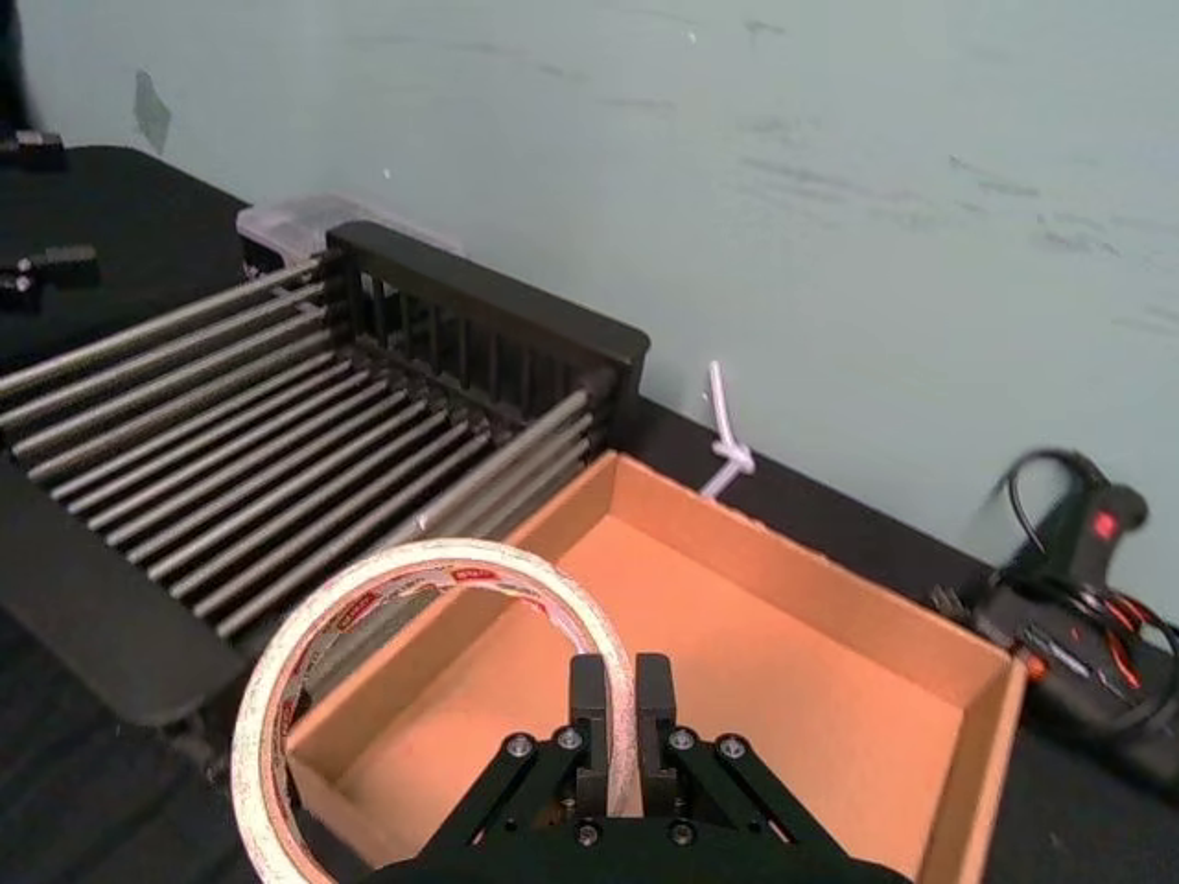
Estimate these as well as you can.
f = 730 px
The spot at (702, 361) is 4 centimeters above the table.
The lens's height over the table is 27 centimeters.
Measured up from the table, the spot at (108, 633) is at 9 centimeters.
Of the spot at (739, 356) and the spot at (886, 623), the spot at (886, 623) is lower.
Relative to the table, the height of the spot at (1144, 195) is 19 centimeters.
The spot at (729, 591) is 0 centimeters above the table.
